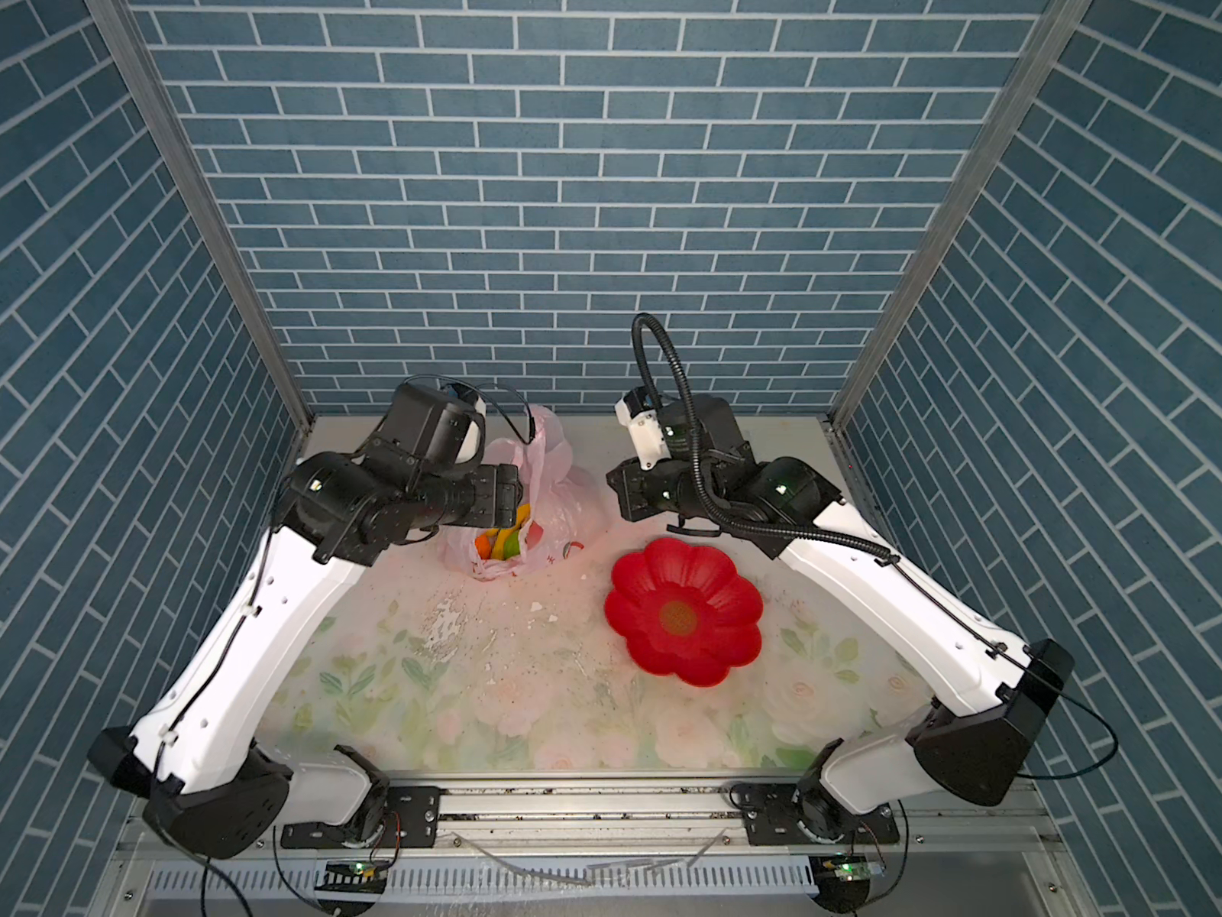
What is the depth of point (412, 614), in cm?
94.3
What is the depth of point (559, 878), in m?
0.71
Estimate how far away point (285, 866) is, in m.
0.72
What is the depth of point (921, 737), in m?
0.48
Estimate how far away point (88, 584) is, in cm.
68.7
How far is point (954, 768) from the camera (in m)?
0.45
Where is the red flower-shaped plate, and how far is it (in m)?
(684, 611), 0.947 m
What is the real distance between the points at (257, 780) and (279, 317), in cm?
89.7
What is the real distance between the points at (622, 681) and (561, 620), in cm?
13.8
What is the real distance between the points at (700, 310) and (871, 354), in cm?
36.5
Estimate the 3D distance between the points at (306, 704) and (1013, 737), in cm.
84.9
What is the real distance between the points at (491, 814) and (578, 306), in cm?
83.9
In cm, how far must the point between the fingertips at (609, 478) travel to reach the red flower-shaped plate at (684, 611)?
34.5
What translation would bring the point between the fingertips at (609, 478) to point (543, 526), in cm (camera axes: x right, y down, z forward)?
-8.9, 7.8, 15.5
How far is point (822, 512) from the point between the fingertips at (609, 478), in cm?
29.8
